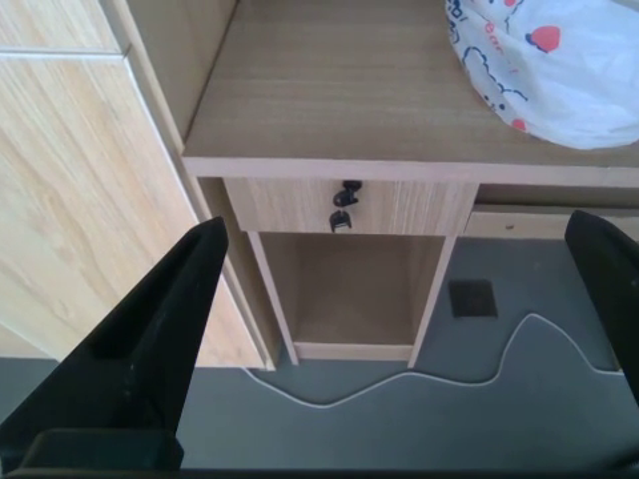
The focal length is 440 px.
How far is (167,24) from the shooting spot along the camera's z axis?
1.418 feet

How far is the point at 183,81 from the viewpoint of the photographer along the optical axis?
0.473 m

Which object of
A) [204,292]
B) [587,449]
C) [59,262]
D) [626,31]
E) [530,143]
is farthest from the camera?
[587,449]

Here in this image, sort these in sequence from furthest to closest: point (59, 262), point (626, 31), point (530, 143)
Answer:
point (59, 262), point (530, 143), point (626, 31)

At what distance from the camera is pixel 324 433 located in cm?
93.2

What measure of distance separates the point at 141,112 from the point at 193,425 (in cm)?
74.4

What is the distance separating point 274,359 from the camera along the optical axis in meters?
0.971

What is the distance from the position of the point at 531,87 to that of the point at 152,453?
0.453 m

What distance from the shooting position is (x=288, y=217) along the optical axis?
21.50 inches

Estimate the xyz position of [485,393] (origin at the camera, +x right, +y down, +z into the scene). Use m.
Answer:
(0.372, 0.346, 0.959)

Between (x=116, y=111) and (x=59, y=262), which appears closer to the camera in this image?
(x=116, y=111)

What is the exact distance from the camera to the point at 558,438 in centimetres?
90.2

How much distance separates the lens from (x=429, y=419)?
93.6 centimetres

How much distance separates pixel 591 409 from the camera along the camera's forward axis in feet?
3.049

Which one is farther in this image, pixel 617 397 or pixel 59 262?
pixel 617 397

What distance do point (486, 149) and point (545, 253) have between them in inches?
32.75

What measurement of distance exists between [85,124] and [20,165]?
112 millimetres

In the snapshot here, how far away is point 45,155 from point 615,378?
3.805 ft

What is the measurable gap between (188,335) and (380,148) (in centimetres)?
38.3

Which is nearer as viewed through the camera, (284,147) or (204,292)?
(204,292)

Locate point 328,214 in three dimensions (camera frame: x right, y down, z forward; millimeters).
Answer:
(11, -29, 537)

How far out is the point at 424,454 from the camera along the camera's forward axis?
90.0 cm

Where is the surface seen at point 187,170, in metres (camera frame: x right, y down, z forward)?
(-0.138, -0.072, 0.476)
